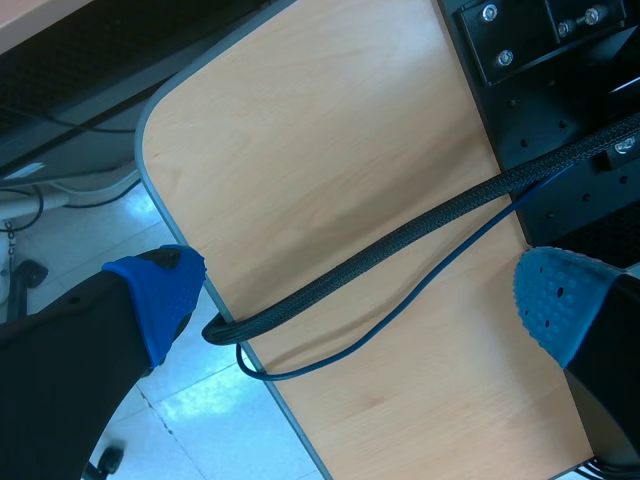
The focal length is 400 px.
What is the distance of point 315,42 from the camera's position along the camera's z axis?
0.265 m

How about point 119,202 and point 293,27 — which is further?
point 119,202

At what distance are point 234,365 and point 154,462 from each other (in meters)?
0.407

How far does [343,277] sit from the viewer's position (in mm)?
276

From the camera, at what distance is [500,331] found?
1.062ft

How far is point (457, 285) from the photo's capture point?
311mm

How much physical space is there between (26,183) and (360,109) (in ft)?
2.176

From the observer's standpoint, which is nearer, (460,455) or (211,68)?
(211,68)

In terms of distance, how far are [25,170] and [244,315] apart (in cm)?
49.9

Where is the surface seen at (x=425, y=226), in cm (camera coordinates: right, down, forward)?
(7.0, -1.5, 26.9)

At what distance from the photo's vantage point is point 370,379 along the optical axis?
330mm

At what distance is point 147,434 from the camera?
1137 millimetres

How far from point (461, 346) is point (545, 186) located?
5.56 inches

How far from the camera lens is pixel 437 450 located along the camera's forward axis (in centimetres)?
35.1

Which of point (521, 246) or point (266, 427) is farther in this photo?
point (266, 427)

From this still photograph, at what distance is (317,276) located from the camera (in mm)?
303

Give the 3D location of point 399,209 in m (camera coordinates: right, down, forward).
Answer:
(0.057, -0.029, 0.295)
